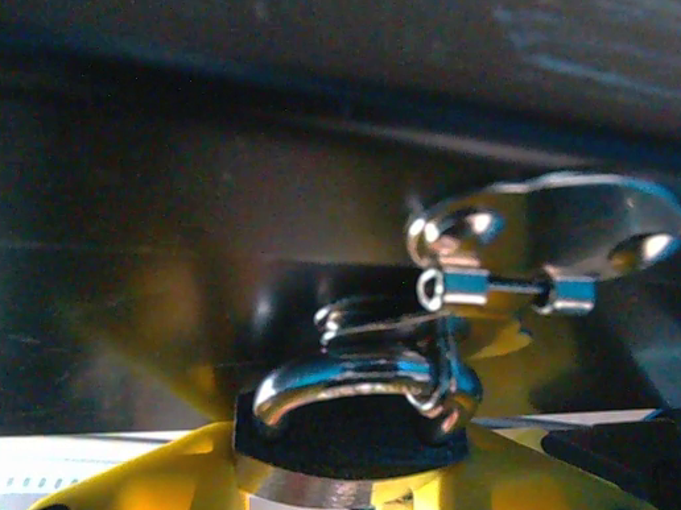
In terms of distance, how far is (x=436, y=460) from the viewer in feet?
0.227

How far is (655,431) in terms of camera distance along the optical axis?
156mm

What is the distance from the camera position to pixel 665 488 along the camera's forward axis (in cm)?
14.6

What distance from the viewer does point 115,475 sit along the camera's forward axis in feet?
0.222

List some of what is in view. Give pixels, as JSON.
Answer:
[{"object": "small padlock", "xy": [349, 439]}, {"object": "shiny metal hasp", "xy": [552, 228]}]

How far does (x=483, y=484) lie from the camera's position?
6.9cm

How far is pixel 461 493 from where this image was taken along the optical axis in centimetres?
6.6

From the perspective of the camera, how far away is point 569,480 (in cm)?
6.8
